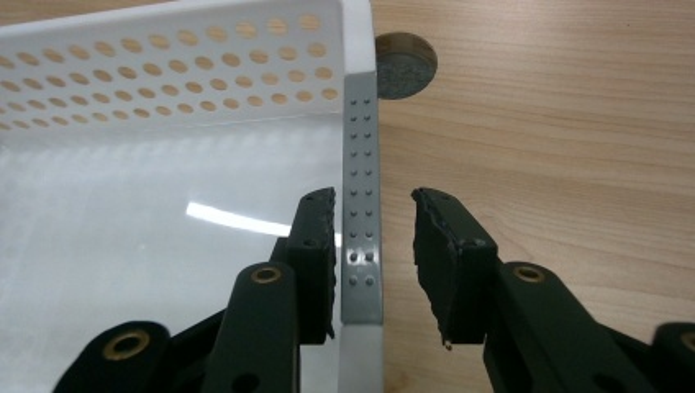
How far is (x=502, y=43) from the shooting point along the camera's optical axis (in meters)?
0.20

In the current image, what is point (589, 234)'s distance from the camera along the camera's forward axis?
0.526 ft

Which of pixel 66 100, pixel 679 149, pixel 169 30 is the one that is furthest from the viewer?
pixel 66 100

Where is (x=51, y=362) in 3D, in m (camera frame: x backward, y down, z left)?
(-0.171, 0.080, 0.142)

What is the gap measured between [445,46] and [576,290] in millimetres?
148

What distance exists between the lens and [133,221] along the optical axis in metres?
0.19

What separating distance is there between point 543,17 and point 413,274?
16.9cm

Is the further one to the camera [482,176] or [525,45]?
[525,45]

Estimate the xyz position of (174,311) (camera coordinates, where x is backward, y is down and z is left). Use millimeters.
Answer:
(-167, 55, 81)

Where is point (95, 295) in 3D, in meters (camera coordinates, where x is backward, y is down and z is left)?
(-0.179, 0.050, 0.127)

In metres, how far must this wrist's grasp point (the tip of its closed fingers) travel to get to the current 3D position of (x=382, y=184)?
0.08

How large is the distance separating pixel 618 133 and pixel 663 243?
0.183ft

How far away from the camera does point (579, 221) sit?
0.16 metres

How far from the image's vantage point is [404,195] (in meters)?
0.18

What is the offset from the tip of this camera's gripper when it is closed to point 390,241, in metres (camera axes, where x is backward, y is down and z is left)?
(-0.063, 0.016, -0.013)

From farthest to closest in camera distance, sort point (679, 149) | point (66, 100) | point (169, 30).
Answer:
point (66, 100)
point (679, 149)
point (169, 30)

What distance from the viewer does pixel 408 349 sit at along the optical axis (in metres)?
0.16

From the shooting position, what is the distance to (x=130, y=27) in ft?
0.48

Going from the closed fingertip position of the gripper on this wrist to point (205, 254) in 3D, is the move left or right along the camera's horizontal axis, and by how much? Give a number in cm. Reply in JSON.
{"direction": "left", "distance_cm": 7.9}

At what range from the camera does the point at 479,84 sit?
198mm

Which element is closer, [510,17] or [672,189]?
[672,189]

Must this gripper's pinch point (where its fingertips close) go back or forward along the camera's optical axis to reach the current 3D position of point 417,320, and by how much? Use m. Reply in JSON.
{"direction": "forward", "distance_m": 0.048}

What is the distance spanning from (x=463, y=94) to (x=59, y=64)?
0.21 m

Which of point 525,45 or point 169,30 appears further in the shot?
point 525,45

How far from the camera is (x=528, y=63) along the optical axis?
19.8 centimetres

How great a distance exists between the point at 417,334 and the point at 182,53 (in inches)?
6.53

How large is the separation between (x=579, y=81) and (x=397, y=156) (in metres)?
0.10
